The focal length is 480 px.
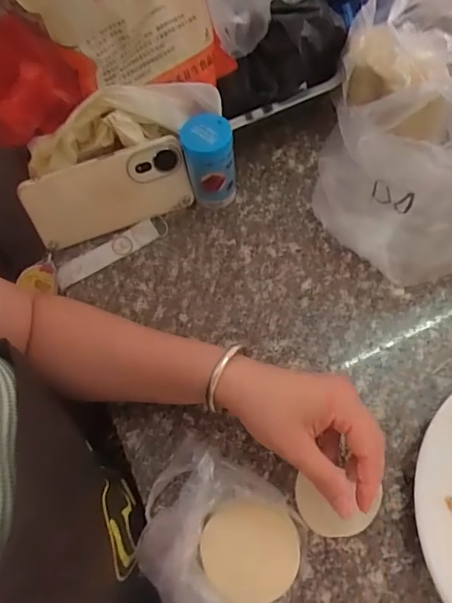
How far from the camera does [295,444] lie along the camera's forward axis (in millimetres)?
323

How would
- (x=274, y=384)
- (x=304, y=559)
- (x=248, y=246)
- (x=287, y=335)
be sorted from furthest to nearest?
(x=248, y=246), (x=287, y=335), (x=304, y=559), (x=274, y=384)

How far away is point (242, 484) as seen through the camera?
370 mm

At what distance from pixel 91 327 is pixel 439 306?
315 millimetres

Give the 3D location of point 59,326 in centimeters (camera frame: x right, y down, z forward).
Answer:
(-13.3, 2.0, 38.8)

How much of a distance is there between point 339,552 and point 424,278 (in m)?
0.256

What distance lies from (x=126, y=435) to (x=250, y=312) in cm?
16.0

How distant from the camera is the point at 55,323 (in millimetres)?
389

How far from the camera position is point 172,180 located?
1.640ft

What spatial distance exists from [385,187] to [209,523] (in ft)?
1.049

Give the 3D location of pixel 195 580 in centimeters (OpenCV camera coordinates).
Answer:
(-2.0, 18.5, 32.0)

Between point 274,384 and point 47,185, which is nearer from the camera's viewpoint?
point 274,384

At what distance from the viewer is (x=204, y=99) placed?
47.6 cm

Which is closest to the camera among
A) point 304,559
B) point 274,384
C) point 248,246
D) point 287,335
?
point 274,384

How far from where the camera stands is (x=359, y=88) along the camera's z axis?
52.8 centimetres

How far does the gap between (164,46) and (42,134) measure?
0.509 feet

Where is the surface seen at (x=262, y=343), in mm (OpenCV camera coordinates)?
(34, 39, 450)

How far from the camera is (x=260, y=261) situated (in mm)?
491

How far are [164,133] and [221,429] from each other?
11.58 inches

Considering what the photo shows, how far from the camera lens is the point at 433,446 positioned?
38.0 centimetres

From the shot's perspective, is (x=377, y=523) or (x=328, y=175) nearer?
(x=377, y=523)

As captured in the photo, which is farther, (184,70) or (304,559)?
(184,70)

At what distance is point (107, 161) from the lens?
1.557 ft
